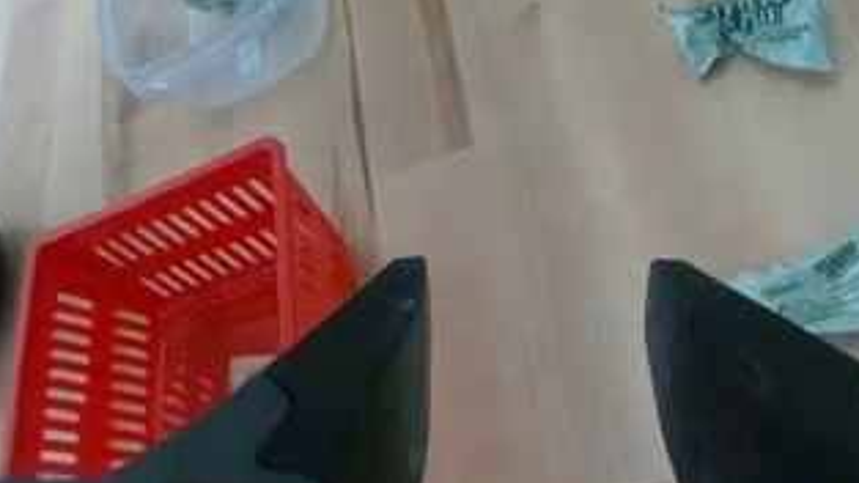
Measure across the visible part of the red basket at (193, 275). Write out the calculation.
Actual size ≈ 11.7 cm
Edges: (15, 393), (315, 206)
Size in pixels = √((315 − 15)² + (393 − 206)²) = 354 px
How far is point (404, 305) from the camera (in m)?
0.091
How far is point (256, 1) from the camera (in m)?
0.342
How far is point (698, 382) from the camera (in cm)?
8.8
